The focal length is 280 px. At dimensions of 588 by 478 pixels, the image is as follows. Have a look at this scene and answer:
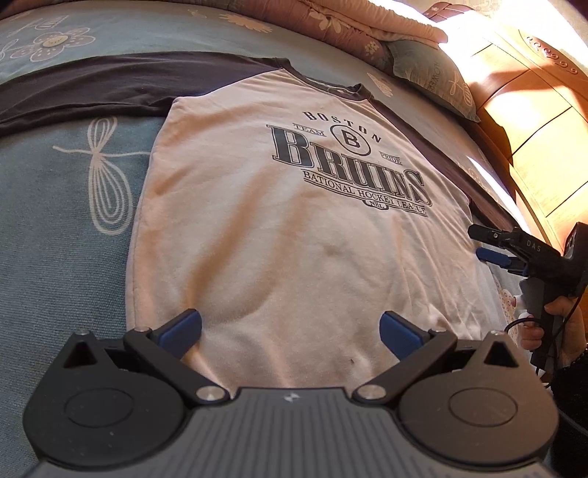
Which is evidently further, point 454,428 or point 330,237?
point 330,237

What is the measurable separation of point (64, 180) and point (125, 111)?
9.6cm

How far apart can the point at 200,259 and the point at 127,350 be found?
8.7 centimetres

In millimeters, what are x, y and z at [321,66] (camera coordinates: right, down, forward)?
(67, -394, 498)

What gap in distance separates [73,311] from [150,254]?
0.196 feet

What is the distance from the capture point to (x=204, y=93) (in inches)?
10.43

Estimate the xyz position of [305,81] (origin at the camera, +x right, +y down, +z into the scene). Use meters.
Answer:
(0.024, -0.275, 0.392)

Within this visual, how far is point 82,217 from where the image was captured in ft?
0.47

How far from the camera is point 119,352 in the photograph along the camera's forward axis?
3.13 inches

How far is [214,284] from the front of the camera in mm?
159

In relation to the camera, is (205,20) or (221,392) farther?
(205,20)

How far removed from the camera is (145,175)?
0.597 ft

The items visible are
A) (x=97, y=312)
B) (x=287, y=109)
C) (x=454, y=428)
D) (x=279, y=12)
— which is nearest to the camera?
(x=454, y=428)

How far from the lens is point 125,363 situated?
0.263ft

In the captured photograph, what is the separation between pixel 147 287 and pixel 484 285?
38.3cm

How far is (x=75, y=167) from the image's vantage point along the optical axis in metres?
0.16

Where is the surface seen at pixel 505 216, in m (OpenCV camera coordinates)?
(0.519, -0.079, 0.511)

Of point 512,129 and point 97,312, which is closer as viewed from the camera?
point 97,312

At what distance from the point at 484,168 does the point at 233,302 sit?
88.0 cm

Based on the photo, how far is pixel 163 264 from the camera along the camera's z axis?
0.15 m

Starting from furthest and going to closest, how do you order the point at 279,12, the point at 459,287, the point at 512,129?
the point at 512,129 > the point at 279,12 > the point at 459,287

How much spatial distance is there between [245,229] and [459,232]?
0.31 metres

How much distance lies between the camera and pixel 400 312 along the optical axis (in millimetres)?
208
